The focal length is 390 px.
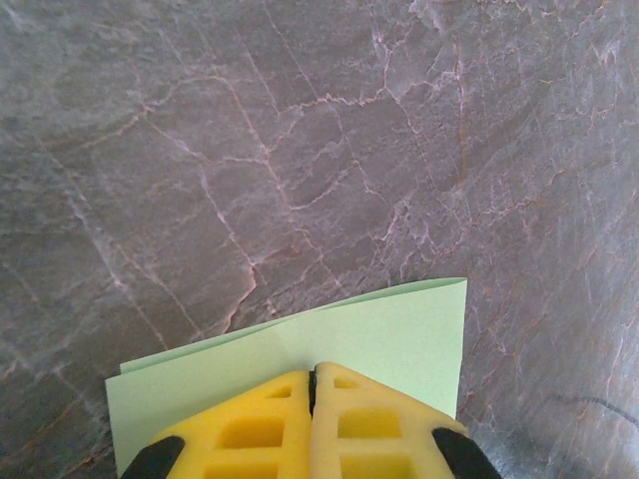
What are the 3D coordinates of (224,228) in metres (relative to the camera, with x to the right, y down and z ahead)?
(-0.018, -0.002, 0.077)

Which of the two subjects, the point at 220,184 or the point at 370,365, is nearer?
the point at 220,184

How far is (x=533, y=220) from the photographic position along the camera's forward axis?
158 millimetres

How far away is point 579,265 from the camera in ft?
0.632

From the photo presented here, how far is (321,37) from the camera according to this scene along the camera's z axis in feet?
0.285

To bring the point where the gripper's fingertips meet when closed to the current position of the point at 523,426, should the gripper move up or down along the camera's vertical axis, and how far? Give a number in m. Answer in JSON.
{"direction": "down", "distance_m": 0.048}

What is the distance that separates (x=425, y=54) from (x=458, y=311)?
0.261ft

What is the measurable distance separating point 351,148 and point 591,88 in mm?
153

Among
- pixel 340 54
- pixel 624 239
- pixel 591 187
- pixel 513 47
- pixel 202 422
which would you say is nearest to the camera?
pixel 202 422

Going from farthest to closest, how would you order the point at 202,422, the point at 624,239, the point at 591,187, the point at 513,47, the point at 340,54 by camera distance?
the point at 624,239 → the point at 591,187 → the point at 513,47 → the point at 340,54 → the point at 202,422

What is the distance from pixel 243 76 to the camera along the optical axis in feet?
0.251

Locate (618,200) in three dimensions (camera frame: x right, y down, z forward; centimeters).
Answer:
(17.0, -2.3, 21.8)

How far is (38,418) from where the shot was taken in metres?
0.062

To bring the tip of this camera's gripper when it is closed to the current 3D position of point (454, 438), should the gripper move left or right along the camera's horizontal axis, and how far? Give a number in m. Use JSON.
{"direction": "right", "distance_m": 0.020}

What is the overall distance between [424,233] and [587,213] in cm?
12.8

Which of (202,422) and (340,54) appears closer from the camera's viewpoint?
(202,422)

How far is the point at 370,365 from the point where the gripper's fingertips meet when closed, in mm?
19

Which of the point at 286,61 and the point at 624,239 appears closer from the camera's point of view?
the point at 286,61

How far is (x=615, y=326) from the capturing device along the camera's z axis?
0.240 meters

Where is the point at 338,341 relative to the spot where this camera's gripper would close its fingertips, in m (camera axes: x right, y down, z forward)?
(0.005, -0.009, 0.005)

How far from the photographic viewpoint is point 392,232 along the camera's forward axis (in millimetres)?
107

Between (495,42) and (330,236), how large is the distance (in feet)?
0.301

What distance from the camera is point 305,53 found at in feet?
0.277

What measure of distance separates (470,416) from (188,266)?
4.83 inches

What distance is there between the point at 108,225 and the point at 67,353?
2.2cm

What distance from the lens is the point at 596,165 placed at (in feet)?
0.632

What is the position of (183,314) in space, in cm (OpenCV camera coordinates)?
(-2.5, 1.4, 7.4)
